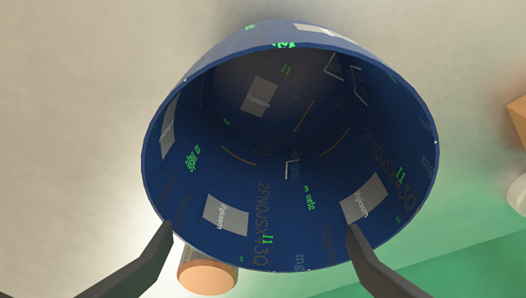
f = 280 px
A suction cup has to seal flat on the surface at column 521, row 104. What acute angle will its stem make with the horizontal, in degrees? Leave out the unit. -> 0
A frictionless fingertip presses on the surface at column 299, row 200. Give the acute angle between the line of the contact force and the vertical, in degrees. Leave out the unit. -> 84
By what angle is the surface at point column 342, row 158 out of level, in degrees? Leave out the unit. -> 82
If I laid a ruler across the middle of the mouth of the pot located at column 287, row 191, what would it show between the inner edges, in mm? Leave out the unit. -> 173
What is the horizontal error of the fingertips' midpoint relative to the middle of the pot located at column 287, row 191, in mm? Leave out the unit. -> 20
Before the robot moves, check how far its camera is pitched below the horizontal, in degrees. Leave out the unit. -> 56
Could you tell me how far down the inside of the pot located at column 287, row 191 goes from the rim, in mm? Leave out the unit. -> 152
